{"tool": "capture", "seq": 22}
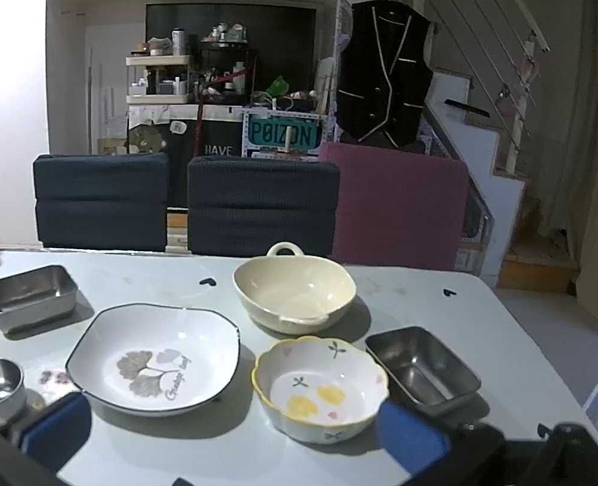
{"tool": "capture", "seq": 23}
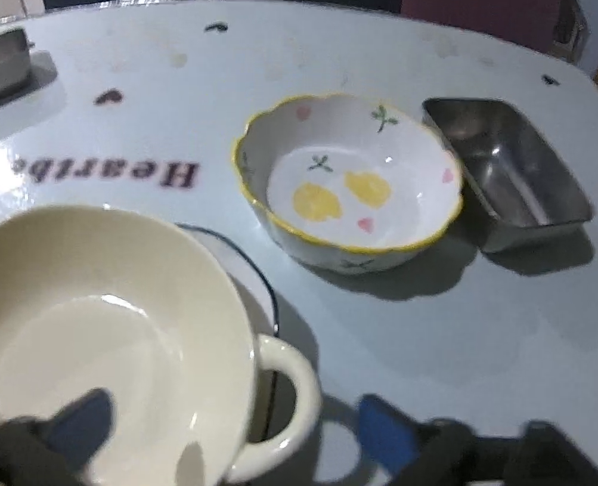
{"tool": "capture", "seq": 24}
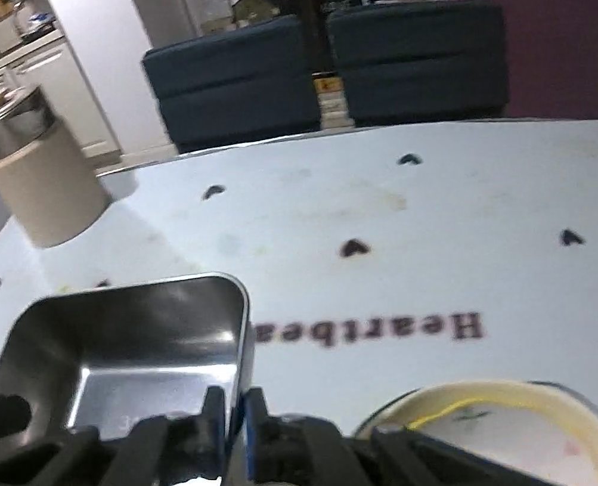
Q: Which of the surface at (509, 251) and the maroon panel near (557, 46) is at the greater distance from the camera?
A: maroon panel near (557, 46)
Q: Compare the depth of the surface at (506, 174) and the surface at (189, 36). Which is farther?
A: surface at (189, 36)
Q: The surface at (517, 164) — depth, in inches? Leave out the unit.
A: 20.2
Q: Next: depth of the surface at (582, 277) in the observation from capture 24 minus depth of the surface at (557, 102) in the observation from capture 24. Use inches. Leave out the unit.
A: -52.1
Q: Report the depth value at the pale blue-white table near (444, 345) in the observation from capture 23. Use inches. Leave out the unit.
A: 9.8
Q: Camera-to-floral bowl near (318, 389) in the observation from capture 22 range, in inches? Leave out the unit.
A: 19.4
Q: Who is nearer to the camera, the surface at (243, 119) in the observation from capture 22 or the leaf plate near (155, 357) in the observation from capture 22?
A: leaf plate near (155, 357) in the observation from capture 22
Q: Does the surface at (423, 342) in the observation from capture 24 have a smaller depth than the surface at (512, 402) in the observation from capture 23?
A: No
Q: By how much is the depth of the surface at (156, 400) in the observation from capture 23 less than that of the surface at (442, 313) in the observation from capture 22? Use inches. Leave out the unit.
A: 20.3
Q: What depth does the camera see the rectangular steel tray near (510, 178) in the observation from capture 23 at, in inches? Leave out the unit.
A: 13.5
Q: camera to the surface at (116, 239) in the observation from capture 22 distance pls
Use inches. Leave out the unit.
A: 44.7
